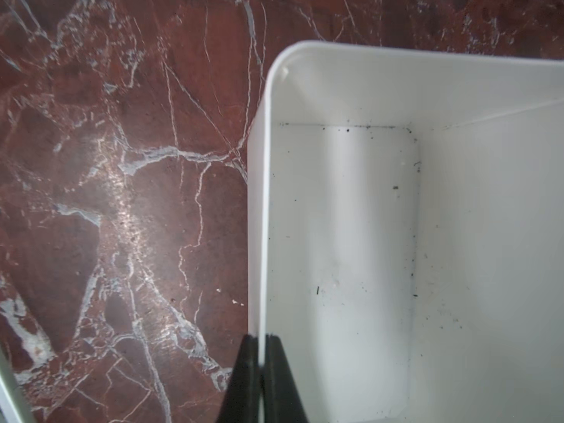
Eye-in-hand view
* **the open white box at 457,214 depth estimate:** 0.168 m.
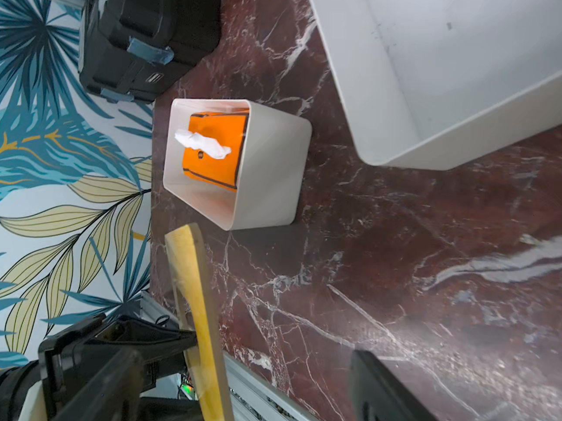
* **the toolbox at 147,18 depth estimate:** 0.411 m.
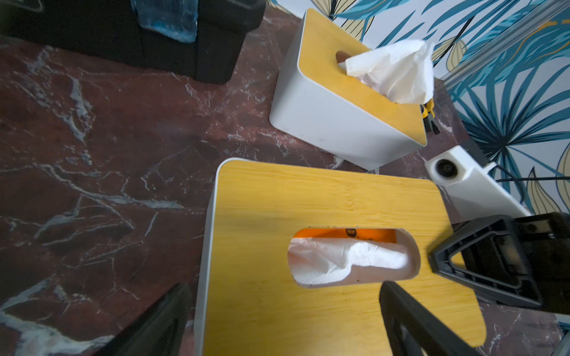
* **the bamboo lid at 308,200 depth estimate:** 0.150 m.
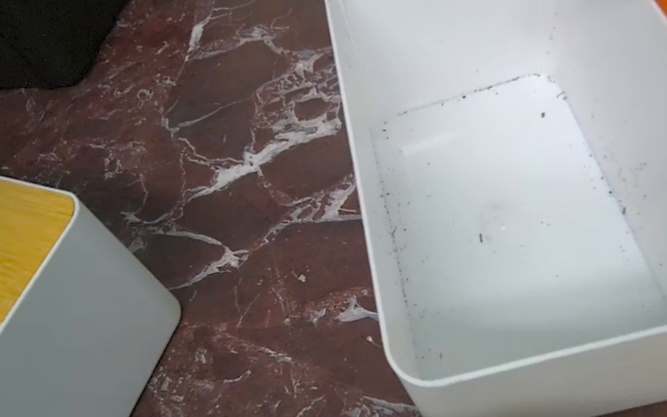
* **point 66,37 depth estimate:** 0.450 m.
